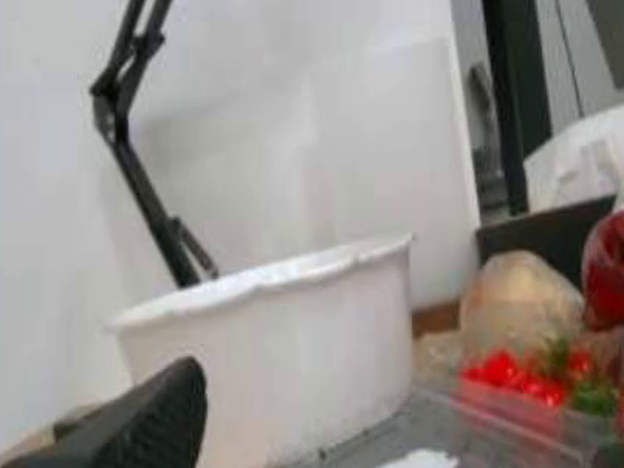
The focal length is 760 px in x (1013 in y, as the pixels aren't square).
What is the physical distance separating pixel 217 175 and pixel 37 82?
8.68 inches

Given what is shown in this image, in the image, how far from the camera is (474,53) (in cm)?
279.6

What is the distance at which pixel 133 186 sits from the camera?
0.818 metres

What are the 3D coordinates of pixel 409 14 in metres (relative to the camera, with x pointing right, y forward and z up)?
(0.111, 0.840, 0.180)

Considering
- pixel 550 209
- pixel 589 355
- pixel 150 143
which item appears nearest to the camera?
pixel 589 355

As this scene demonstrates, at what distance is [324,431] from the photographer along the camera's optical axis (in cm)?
50.1

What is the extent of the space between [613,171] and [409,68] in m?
0.225

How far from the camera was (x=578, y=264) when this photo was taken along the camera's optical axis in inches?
27.99

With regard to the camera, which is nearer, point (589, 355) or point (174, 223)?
point (589, 355)

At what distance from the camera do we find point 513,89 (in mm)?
960

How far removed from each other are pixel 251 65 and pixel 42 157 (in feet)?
0.836

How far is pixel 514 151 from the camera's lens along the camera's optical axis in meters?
1.023

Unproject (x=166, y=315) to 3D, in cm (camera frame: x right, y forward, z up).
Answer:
(-8.6, 48.8, -3.9)

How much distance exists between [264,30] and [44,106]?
0.856 ft

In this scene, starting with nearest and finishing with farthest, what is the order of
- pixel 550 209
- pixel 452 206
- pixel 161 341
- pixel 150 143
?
pixel 161 341 < pixel 550 209 < pixel 452 206 < pixel 150 143

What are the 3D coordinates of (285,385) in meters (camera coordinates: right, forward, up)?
(-0.014, 0.489, -0.073)

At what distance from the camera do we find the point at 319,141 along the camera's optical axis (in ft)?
2.740

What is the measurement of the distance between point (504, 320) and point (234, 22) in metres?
0.467

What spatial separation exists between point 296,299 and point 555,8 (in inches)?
85.86

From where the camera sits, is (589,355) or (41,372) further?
(41,372)

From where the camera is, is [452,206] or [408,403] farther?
[452,206]

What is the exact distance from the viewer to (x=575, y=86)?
8.900 ft

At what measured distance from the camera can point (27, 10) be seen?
92.7 cm
